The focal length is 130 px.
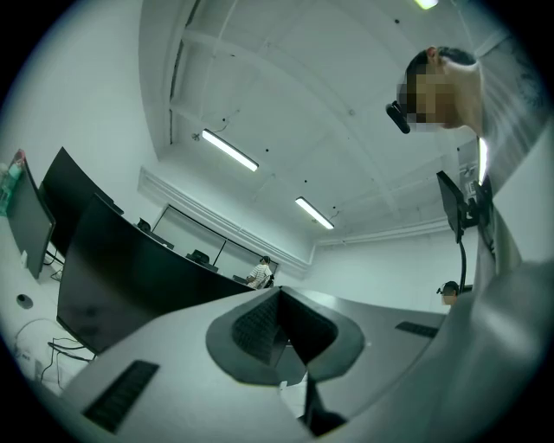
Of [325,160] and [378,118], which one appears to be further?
[325,160]

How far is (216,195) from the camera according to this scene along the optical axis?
309.4 cm

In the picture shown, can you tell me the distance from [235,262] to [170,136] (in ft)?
12.341

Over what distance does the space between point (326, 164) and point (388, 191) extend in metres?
1.300

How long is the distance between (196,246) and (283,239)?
232.2 cm

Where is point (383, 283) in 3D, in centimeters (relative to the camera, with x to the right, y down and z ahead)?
(224.3, 131.4, 215.5)

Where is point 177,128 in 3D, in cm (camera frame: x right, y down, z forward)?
(-250.4, -233.9, 238.0)

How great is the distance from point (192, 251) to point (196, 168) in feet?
6.946

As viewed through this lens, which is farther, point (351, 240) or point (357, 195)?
point (351, 240)

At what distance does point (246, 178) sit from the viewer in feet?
10.702

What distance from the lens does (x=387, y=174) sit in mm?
1864

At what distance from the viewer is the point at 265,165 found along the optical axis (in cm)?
271.1

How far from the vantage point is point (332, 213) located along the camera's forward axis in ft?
10.888

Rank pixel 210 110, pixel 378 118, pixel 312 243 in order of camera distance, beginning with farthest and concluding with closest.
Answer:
pixel 312 243
pixel 210 110
pixel 378 118

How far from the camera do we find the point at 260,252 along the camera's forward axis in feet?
11.410

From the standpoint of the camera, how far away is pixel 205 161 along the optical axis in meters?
3.099

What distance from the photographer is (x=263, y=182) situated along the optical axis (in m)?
3.172

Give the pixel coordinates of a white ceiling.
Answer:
(303, 87)
